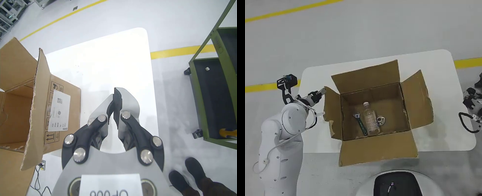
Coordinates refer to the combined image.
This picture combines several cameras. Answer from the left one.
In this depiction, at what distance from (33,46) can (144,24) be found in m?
2.40

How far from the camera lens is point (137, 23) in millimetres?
1215

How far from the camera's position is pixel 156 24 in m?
1.11

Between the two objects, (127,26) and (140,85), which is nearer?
(140,85)

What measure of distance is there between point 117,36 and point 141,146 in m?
0.50

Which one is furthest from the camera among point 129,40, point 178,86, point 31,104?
point 178,86

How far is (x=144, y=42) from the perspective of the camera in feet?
1.25

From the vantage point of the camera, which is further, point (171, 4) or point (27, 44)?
point (27, 44)

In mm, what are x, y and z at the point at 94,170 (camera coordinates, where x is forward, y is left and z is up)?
(51, 11, -45)

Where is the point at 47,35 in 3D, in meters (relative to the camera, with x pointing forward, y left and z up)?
(1.869, 1.446, 1.311)

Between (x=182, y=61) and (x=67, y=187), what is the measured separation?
1219 mm

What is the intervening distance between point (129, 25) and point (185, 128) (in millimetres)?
1472

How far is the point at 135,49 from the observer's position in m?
0.39

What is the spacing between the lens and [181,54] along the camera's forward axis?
914mm

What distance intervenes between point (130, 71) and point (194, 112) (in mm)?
809

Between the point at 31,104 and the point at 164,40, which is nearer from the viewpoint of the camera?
the point at 31,104

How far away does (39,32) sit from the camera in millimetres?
2059

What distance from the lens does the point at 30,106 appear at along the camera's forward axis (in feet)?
1.54

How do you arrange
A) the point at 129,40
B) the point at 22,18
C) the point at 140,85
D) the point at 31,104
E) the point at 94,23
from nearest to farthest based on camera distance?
the point at 140,85 < the point at 129,40 < the point at 31,104 < the point at 94,23 < the point at 22,18

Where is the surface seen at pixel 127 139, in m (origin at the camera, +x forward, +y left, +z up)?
(0.085, -0.013, -0.043)

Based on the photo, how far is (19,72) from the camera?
0.908 feet

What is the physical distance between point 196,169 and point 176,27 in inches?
58.23

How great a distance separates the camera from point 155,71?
37.68 inches
